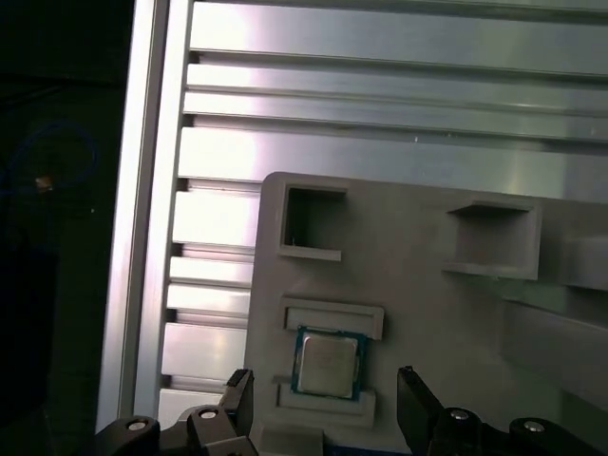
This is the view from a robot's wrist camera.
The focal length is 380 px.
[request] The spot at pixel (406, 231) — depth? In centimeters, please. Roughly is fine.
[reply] roughly 22 cm
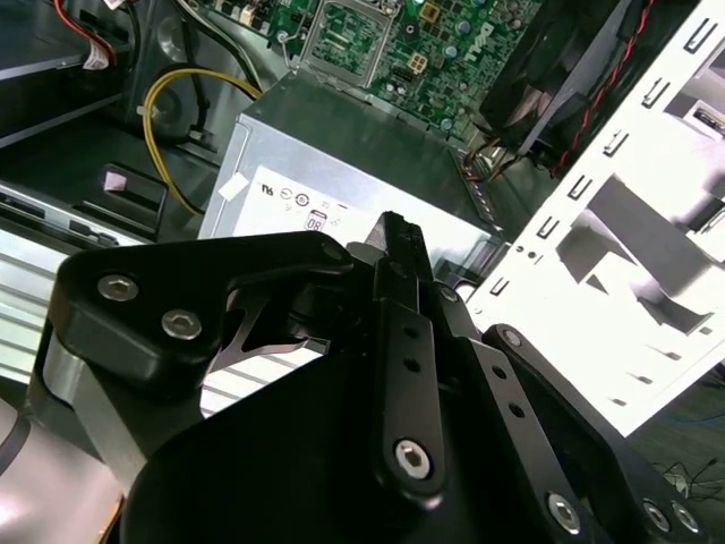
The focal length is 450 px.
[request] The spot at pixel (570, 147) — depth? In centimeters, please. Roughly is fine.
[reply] roughly 20 cm
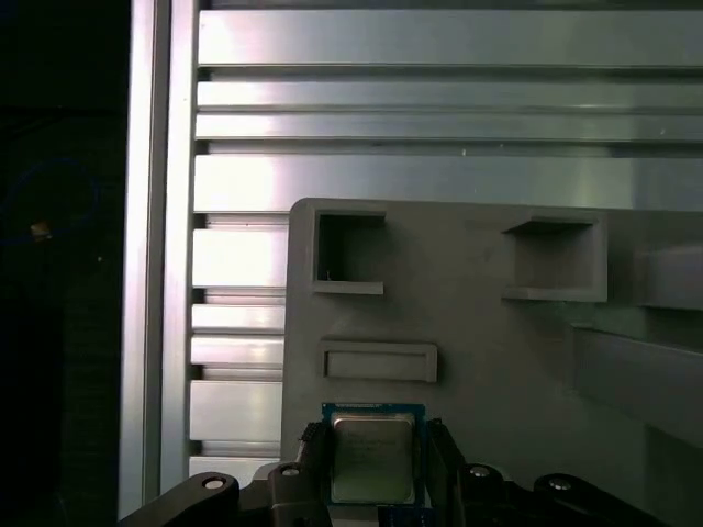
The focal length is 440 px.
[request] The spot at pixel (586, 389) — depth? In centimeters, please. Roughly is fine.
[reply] roughly 20 cm
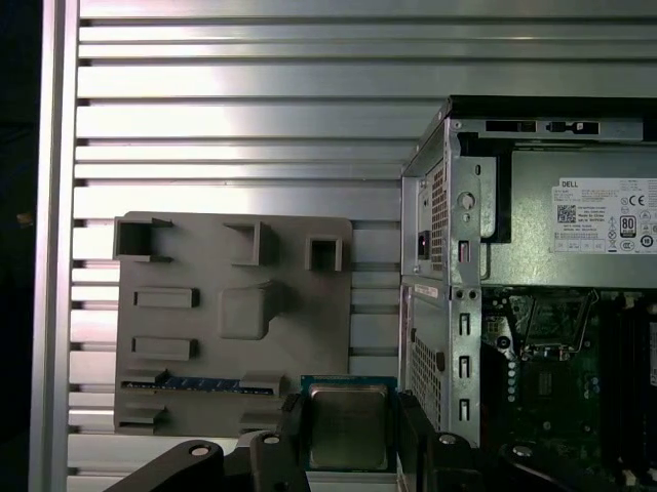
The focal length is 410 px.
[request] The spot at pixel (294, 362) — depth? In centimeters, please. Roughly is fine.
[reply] roughly 38 cm
